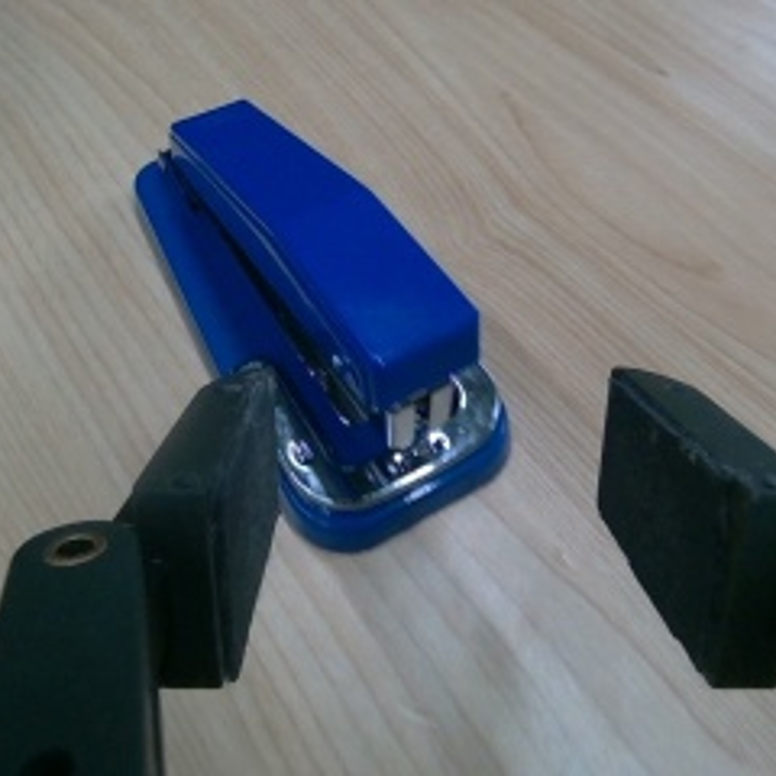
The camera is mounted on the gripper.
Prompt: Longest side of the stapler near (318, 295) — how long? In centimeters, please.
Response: 11.5 cm

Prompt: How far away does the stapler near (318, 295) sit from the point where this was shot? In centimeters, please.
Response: 12.8 cm

